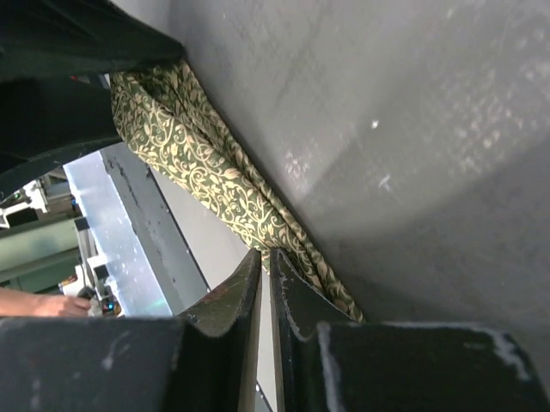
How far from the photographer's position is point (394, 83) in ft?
0.280

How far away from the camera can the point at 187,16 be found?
6.17 inches

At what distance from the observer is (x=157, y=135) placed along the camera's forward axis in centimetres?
15.5

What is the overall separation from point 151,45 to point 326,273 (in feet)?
0.414

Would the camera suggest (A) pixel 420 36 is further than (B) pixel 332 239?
No

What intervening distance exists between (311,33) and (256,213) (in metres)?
0.071

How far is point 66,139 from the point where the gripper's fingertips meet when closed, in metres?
0.115

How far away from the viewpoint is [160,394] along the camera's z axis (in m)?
0.030

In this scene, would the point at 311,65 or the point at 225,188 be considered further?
the point at 225,188

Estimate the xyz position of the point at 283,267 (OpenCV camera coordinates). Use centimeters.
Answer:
(0.3, 2.0, 11.7)

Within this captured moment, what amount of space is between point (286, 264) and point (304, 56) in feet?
0.228

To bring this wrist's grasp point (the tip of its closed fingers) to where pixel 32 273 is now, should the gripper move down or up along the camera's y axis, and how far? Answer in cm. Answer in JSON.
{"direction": "down", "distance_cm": 80.2}

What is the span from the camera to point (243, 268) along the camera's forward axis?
0.115m

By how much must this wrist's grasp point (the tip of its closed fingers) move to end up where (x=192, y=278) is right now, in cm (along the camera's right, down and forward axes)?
(-6.3, 3.6, 12.0)

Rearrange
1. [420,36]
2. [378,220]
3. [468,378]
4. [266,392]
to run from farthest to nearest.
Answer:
[266,392] > [378,220] > [420,36] > [468,378]

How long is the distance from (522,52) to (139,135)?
5.82 inches

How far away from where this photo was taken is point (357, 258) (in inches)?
4.54

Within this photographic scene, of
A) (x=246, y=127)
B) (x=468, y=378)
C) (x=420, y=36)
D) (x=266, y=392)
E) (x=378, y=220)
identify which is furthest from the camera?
(x=266, y=392)

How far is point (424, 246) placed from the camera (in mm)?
93

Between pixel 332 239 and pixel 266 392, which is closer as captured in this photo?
pixel 332 239

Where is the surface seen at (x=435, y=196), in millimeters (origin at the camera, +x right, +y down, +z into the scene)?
(41, -3, 86)

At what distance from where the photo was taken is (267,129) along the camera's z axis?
134 millimetres

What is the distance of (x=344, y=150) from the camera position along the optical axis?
0.347 feet

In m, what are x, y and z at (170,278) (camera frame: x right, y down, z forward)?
(-0.097, 0.065, 0.313)

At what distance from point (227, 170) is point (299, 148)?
37 mm

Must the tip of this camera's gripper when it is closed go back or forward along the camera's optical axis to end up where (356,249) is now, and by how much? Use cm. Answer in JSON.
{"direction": "back", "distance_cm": 3.4}

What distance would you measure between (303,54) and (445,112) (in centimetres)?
5.0
